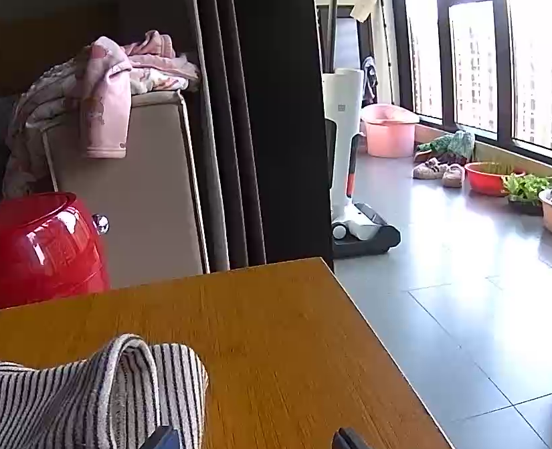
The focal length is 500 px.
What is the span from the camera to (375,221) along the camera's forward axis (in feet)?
5.98

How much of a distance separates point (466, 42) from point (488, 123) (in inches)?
22.24

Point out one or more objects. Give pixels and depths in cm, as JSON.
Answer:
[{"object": "red pot-shaped stool", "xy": [13, 249], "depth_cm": 49.5}]

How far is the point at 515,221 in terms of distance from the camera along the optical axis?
2.05m

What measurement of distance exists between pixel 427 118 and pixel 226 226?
3.02 meters

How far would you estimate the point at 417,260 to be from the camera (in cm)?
172.5

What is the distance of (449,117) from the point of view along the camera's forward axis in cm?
335.1

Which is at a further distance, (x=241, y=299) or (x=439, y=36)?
(x=439, y=36)

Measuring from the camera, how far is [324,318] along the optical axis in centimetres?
30.3

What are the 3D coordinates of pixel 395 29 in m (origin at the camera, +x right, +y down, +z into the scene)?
(0.969, -1.621, 3.801)

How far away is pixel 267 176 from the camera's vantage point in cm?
130.9

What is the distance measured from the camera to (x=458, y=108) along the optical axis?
3.27m

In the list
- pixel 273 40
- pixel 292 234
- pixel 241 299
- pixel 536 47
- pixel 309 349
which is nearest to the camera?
pixel 309 349

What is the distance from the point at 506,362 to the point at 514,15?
2.17 meters

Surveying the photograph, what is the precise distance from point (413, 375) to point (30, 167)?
93.2cm

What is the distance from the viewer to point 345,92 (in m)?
1.68

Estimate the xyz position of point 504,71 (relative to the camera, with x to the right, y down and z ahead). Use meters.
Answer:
(1.326, -0.949, 2.630)

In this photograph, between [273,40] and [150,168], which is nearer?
[150,168]
